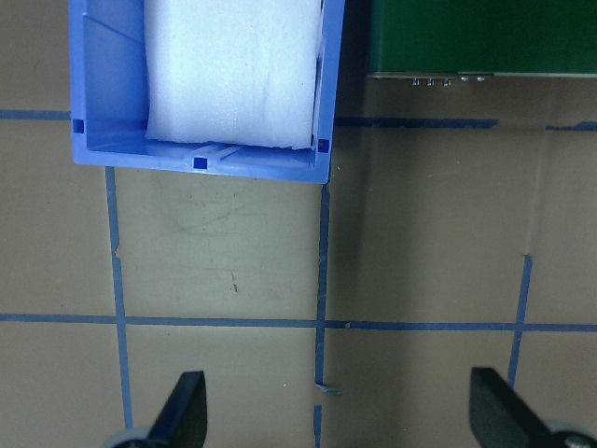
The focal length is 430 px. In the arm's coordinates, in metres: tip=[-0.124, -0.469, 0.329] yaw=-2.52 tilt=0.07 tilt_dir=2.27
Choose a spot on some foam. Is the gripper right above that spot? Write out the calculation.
Foam: pixel (230, 63)
Spot straight below the gripper: (312, 221)
Gap right in the picture ~ -0.077 m
Gap up in the picture ~ 0.165 m
Picture right, in the arm's axes = (cos(yaw), sin(yaw)) = (cos(-2.52), sin(-2.52)) = (-0.813, -0.582)
Picture up, in the arm's axes = (-sin(yaw), cos(yaw)) = (0.582, -0.813)
Move = gap right * picture right + gap up * picture up = -0.077 * (-0.813, -0.582) + 0.165 * (0.582, -0.813) = (0.159, -0.089) m
Goal = tip + move = (-0.124, -0.469) + (0.159, -0.089) = (0.035, -0.558) m
Distance to move = sqrt(0.159**2 + (-0.089)**2) = 0.182 m
Lined up (within 0.02 m)? 0.182 >= 0.02, so no
